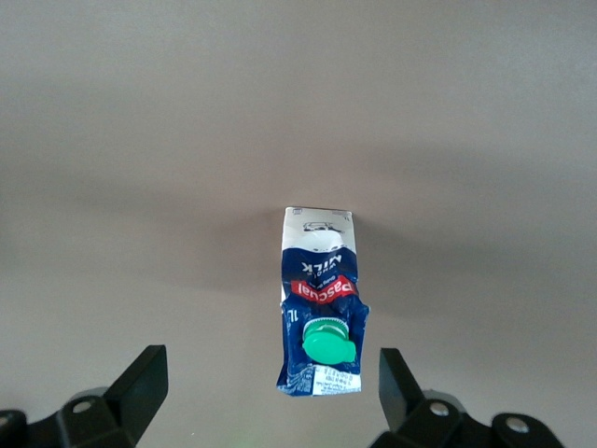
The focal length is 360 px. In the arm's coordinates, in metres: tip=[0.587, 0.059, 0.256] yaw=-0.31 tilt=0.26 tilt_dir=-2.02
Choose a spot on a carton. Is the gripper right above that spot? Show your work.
Carton: at (320, 304)
Going straight down, the gripper lands at: (296, 194)
Offset right in the picture ≈ 0.022 m
Offset up in the picture ≈ -0.031 m
Picture right, in the arm's axes = (cos(yaw), sin(yaw)) = (cos(-0.31), sin(-0.31)) = (0.952, -0.305)
Picture up, in the arm's axes = (-sin(yaw), cos(yaw)) = (0.305, 0.952)
Move = offset right × picture right + offset up × picture up = 0.022 × (0.952, -0.305) + (-0.031) × (0.305, 0.952) = (0.011, -0.036) m
Goal = tip + move = (0.587, 0.059) + (0.011, -0.036) = (0.598, 0.023) m
Length of the move = √(0.011² + (-0.036)²) = 0.038 m
Lined up (within 0.02 m)? 0.038 ≥ 0.02, so no
